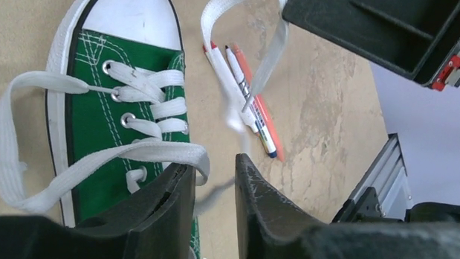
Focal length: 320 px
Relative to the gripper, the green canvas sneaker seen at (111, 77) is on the left.
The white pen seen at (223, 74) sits 17.1cm from the gripper's fingertips.
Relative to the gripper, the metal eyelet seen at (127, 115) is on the left.
